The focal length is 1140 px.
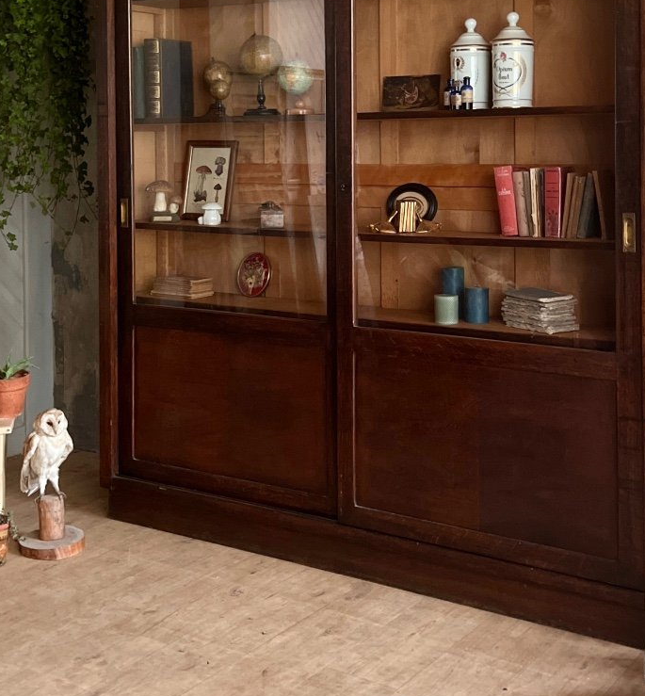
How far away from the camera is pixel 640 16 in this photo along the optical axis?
321 centimetres

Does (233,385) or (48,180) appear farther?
(48,180)

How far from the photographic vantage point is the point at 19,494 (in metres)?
4.84

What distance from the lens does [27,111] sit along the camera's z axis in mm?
4744

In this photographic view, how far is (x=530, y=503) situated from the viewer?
3.58m

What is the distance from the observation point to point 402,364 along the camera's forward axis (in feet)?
12.4

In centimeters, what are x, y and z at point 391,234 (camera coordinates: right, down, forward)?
(23, -38, 385)

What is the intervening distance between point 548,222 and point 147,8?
1.78 meters

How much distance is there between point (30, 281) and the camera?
5339 mm

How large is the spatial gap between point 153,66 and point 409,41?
41.2 inches

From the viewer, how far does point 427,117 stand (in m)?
3.78

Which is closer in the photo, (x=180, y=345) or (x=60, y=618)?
(x=60, y=618)

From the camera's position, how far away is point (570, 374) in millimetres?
3462

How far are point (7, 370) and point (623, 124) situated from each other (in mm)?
2391

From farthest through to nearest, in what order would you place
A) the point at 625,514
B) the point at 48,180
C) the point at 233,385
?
1. the point at 48,180
2. the point at 233,385
3. the point at 625,514

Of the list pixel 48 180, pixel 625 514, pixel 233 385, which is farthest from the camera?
pixel 48 180

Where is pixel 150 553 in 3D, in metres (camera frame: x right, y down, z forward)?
(-0.63, 0.74, 4.17)

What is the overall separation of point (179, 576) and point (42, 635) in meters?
0.59

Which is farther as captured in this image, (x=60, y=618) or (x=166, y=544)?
(x=166, y=544)

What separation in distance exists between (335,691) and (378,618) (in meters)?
0.51

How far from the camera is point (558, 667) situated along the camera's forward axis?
3297 mm

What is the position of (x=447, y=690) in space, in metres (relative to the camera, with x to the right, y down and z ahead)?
(0.34, 0.92, 3.14)

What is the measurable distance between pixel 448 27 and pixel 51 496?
2.19m
